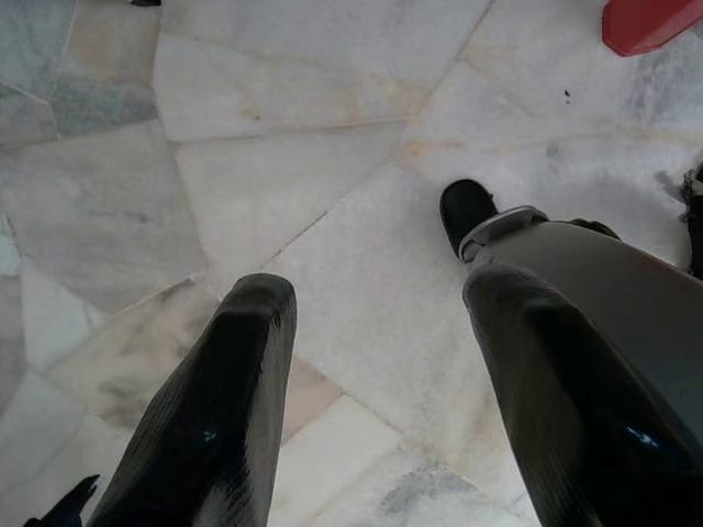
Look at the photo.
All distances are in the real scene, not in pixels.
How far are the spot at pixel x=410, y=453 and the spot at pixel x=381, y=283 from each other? 26.5 centimetres
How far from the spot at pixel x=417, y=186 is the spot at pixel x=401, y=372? 27.1 centimetres
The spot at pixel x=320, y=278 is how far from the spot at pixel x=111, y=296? 34.3 centimetres
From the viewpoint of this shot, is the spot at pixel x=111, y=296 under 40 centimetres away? nope
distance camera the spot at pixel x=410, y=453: 67.8 centimetres
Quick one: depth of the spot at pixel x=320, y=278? 65.5 centimetres
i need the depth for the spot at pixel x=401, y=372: 65.8 centimetres
